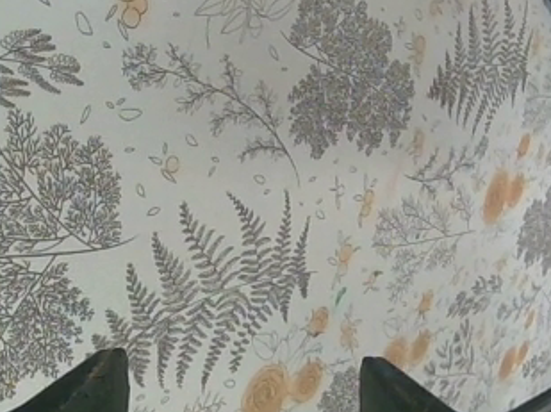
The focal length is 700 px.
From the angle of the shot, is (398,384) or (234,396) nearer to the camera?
(398,384)

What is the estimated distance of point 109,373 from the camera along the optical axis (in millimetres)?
128

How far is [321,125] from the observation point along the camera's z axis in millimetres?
377

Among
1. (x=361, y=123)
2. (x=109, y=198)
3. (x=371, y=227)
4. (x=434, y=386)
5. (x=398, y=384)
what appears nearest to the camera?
(x=398, y=384)

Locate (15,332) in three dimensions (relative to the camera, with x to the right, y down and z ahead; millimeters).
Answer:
(-98, 48, 257)

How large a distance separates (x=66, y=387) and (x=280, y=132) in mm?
250

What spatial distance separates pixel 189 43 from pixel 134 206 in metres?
0.070

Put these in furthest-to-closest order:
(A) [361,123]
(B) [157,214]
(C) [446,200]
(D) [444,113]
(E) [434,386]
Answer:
(E) [434,386], (C) [446,200], (D) [444,113], (A) [361,123], (B) [157,214]

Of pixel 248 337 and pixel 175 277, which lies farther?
pixel 248 337

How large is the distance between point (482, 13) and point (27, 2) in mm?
340

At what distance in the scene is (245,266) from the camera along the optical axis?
35.3 cm

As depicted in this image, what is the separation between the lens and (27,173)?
24.9 centimetres

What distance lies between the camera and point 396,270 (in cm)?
48.0

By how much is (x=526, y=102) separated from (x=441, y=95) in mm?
149

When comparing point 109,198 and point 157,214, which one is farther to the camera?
point 157,214

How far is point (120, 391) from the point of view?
14.1 centimetres

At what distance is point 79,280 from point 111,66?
3.30 inches

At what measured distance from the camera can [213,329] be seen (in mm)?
344

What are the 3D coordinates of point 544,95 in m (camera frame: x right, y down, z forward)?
(0.227, -0.092, 0.612)

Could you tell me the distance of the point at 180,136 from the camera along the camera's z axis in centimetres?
30.2

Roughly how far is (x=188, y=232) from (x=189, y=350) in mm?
60

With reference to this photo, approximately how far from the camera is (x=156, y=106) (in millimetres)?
288

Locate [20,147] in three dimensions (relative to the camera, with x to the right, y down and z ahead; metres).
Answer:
(-0.089, -0.020, 0.245)
